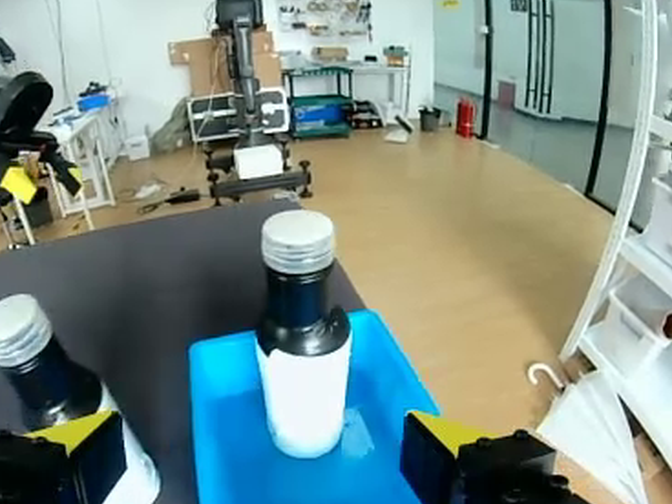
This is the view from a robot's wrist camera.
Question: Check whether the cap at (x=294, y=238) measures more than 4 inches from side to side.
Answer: No

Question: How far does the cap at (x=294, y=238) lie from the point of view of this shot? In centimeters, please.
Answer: About 19.9 centimeters

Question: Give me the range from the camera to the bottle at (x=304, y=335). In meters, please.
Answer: About 0.224 meters

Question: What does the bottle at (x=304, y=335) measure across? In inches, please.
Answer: About 2.3 inches

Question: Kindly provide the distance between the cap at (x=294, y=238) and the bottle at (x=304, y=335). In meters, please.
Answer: About 0.059 meters

